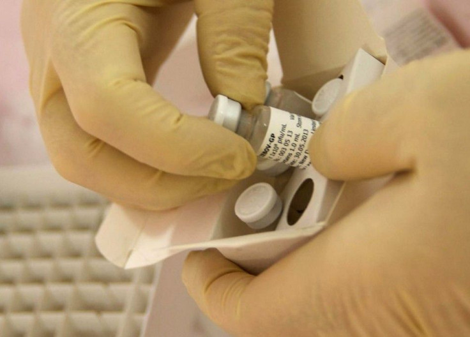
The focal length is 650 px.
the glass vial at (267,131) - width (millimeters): 15
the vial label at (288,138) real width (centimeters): 1.5
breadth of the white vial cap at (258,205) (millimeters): 13
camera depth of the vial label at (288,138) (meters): 0.189
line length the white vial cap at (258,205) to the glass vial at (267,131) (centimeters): 2.3
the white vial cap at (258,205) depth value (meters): 0.193
